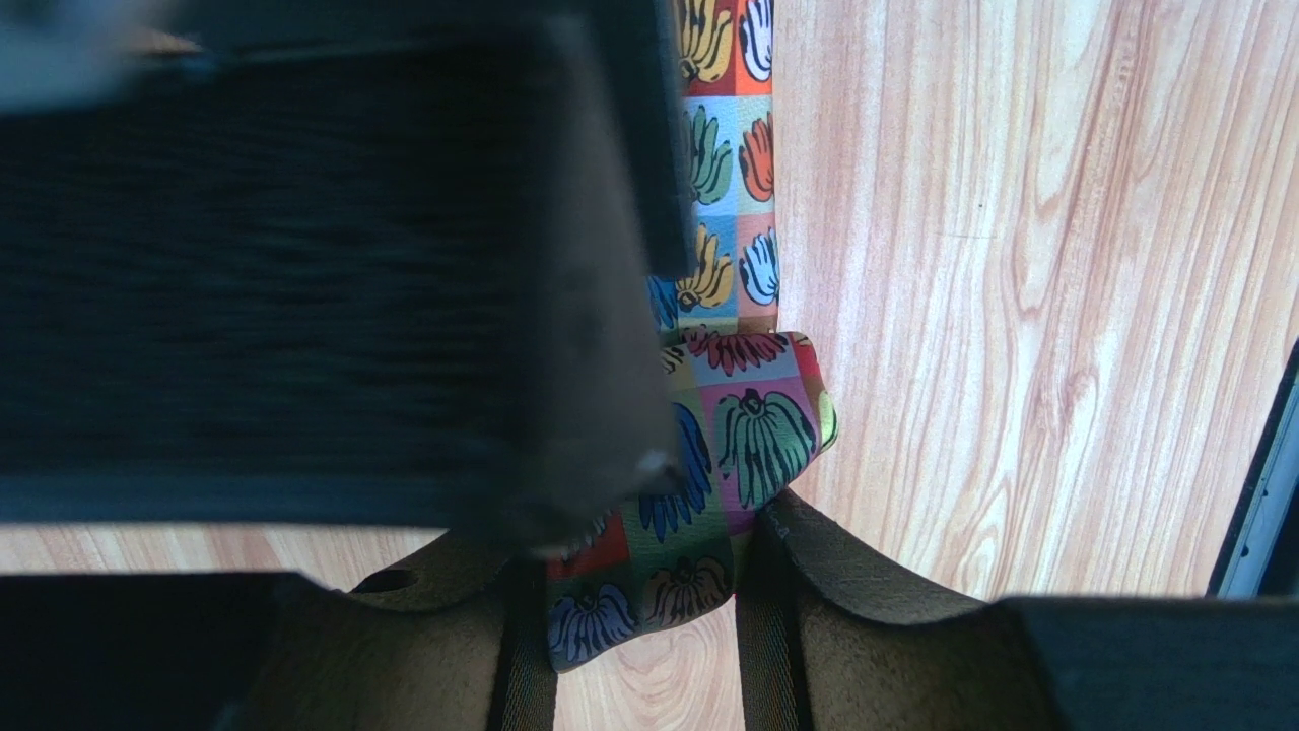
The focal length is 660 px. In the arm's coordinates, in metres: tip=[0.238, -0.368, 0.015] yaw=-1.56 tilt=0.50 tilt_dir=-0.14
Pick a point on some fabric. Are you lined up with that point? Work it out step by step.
Fabric: pixel (652, 572)
Going straight down, the gripper lands at: (655, 455)
Error right in the picture ≈ -0.004 m
Error up in the picture ≈ 0.004 m
Picture right, in the arm's axes = (cos(yaw), sin(yaw)) = (cos(-1.56), sin(-1.56)) = (0.011, -1.000)
Picture up, in the arm's axes = (-sin(yaw), cos(yaw)) = (1.000, 0.011)
Move = error right · picture right + error up · picture up = -0.004 · (0.011, -1.000) + 0.004 · (1.000, 0.011) = (0.004, 0.004) m
Goal = tip + move = (0.238, -0.368) + (0.004, 0.004) = (0.242, -0.364) m
Length of the move = √(0.004² + 0.004²) = 0.006 m
Lined up (within 0.02 m)? 0.006 < 0.02, so yes
